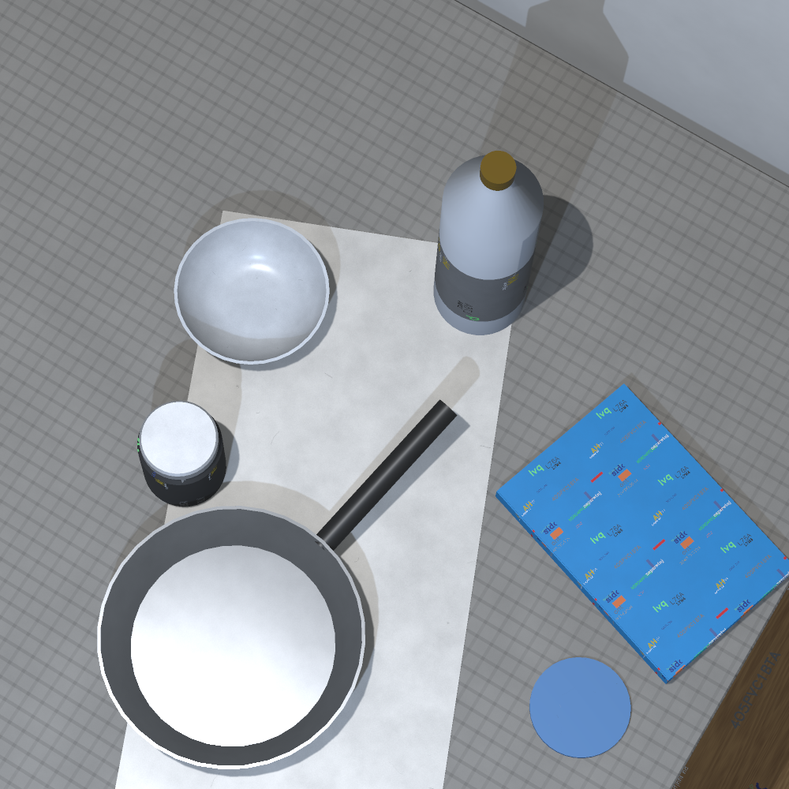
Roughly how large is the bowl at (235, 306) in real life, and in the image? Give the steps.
Physical span ~ 14.3 cm
Opposite edges: (198, 344), (304, 237)
Span in pixels = sqrt((304 - 198)**2 + (344 - 237)**2) = 151 px
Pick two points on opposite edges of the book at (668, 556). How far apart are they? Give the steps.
Physical span ~ 23.3 cm
Opposite edges: (560, 438), (731, 626)
Span in pixels = sqrt((731 - 560)**2 + (626 - 438)**2) = 254 px
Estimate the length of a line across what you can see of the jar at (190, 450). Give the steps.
Physical span ~ 7.5 cm
Opposite edges: (141, 462), (222, 444)
Span in pixels = sqrt((222 - 141)**2 + (462 - 444)**2) = 83 px
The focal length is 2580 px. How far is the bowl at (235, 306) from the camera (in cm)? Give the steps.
Depth = focal length * physical span / span in pixels = 2580 * 14.3 / 151 = 244.3 cm
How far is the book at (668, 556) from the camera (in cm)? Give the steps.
Depth = focal length * physical span / span in pixels = 2580 * 23.3 / 254 = 236.7 cm
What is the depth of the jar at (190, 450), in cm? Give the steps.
Depth = focal length * physical span / span in pixels = 2580 * 7.5 / 83 = 233.1 cm
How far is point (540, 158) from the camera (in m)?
2.499
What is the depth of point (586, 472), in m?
2.387
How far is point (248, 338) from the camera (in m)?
2.434
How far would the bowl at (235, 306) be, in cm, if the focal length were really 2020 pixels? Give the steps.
Depth = focal length * physical span / span in pixels = 2020 * 14.3 / 151 = 191.3 cm
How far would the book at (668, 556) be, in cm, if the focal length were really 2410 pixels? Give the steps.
Depth = focal length * physical span / span in pixels = 2410 * 23.3 / 254 = 221.1 cm
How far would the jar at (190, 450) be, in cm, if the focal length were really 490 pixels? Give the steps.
Depth = focal length * physical span / span in pixels = 490 * 7.5 / 83 = 44.3 cm
